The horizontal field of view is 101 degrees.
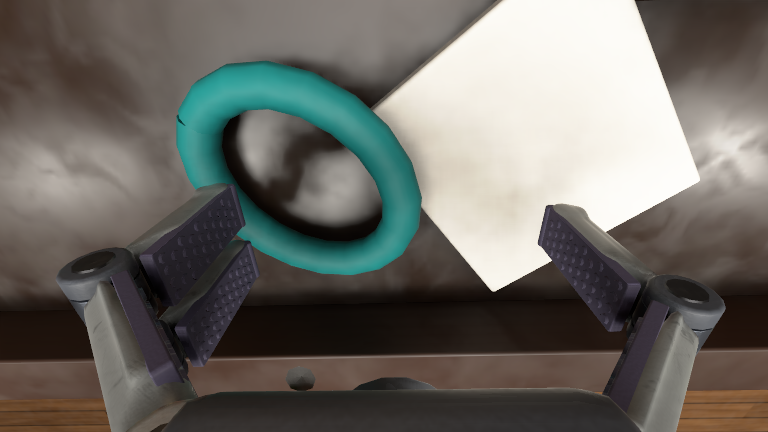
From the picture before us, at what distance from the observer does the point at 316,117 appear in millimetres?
121

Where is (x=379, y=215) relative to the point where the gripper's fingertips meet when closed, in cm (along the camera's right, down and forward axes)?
(-0.6, -0.5, 4.1)

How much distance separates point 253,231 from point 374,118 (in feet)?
0.275

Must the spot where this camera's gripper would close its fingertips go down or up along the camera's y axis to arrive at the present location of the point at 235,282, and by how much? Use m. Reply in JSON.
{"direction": "down", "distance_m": 0.020}

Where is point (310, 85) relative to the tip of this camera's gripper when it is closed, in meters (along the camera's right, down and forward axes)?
(-0.031, -0.052, -0.016)

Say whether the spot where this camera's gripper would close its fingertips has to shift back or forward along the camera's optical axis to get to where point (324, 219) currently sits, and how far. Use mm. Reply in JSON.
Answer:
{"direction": "forward", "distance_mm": 43}

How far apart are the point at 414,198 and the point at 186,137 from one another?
0.099 meters

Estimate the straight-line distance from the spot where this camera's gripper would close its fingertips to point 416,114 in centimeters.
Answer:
4.9

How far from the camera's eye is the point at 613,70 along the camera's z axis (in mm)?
126

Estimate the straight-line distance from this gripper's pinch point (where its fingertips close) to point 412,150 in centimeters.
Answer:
3.6

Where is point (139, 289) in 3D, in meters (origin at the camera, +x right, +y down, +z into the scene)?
(-0.056, 0.017, 0.073)

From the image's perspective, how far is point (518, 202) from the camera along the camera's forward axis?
0.154 m

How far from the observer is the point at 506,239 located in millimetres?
164

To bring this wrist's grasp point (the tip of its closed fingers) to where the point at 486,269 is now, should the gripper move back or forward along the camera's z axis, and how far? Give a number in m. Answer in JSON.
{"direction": "forward", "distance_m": 0.041}

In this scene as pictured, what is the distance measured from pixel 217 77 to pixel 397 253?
0.103 meters

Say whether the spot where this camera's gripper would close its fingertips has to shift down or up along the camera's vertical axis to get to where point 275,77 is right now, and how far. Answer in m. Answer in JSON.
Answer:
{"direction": "up", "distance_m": 0.055}

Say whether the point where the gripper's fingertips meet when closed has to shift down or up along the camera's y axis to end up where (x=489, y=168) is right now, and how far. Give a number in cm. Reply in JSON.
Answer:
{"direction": "up", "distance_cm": 2.7}

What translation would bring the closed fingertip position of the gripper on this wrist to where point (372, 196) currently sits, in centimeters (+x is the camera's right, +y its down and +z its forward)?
(-1.0, -1.5, 3.6)

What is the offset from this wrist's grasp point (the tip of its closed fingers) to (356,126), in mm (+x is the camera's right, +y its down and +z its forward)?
(-14, -39, -12)

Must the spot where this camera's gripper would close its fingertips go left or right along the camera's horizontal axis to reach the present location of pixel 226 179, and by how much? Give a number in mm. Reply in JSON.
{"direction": "left", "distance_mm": 78}
